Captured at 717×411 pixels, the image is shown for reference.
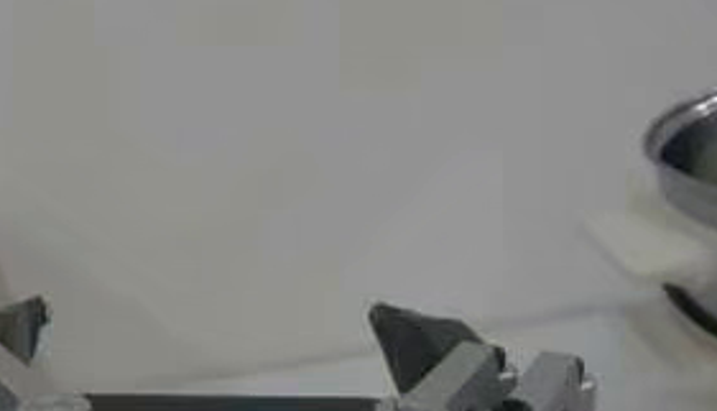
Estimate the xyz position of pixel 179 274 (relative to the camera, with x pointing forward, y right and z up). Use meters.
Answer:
(0.747, -0.160, -0.062)

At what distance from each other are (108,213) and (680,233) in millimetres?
477

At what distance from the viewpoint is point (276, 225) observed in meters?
0.742

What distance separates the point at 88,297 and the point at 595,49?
483 millimetres

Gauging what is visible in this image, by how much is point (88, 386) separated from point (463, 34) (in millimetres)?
459

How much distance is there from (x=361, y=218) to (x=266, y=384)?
0.541ft

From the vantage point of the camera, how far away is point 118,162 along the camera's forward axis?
71.9cm

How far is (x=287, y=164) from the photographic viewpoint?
2.396 feet

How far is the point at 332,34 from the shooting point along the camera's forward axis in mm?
707

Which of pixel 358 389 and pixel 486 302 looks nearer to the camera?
pixel 358 389

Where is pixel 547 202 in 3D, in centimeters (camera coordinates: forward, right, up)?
(75.5, 15.2, 0.4)

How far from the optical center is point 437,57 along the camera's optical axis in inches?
28.28

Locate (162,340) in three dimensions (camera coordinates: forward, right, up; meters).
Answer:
(0.760, -0.179, -0.123)

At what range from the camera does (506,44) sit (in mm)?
720

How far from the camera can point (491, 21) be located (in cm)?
71.5

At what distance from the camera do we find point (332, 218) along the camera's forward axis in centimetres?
74.4

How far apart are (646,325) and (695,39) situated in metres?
0.342

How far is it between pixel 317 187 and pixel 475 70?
0.535 ft

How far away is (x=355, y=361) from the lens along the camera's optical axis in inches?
29.94
